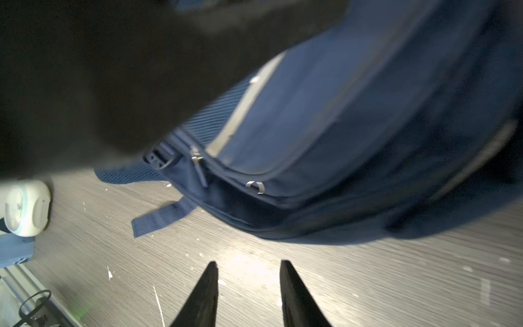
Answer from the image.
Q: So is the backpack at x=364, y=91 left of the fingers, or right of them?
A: right
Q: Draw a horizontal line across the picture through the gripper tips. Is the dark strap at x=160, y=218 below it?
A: no
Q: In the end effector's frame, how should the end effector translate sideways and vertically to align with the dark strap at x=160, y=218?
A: 13.2 cm to the left; 8.9 cm down
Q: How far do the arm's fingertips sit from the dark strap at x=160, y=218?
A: 20.7 cm
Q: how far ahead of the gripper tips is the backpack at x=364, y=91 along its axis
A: 5.3 cm
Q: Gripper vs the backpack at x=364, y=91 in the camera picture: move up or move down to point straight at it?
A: up
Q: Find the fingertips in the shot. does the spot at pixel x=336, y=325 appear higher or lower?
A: lower
